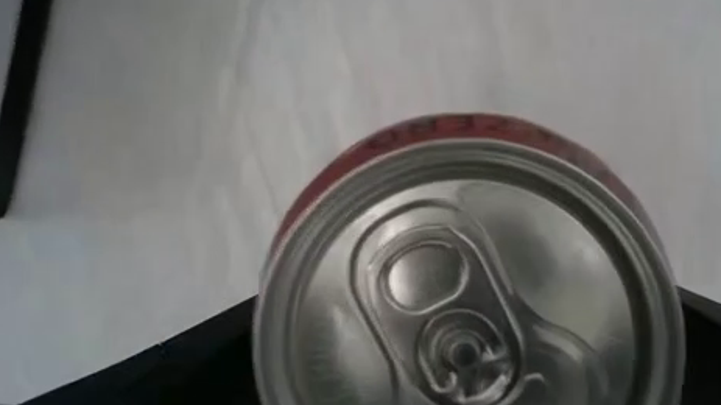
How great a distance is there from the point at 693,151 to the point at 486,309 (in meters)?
0.147

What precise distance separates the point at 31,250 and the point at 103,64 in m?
0.078

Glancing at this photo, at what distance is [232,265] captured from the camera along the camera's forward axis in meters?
0.197

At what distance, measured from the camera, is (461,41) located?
0.182 meters

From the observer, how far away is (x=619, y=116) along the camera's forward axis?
174 millimetres

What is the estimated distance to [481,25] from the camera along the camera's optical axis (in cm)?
18.1

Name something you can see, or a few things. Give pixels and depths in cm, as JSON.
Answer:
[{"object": "upright can", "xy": [469, 332], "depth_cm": 7.0}]

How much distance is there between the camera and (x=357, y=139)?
0.620 feet

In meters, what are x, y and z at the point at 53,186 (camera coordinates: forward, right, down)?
(0.208, -0.118, -0.006)

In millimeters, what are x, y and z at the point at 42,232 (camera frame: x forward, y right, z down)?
(209, -123, 12)

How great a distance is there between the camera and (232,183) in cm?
19.7

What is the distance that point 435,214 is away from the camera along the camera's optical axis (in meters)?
0.071

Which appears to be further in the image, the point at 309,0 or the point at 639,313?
the point at 309,0

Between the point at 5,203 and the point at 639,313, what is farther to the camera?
the point at 5,203

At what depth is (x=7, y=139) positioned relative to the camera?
0.210 m

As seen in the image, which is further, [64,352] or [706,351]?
[64,352]

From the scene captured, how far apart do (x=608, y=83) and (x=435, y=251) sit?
0.139 m

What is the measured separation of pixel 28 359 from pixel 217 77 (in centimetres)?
13.6
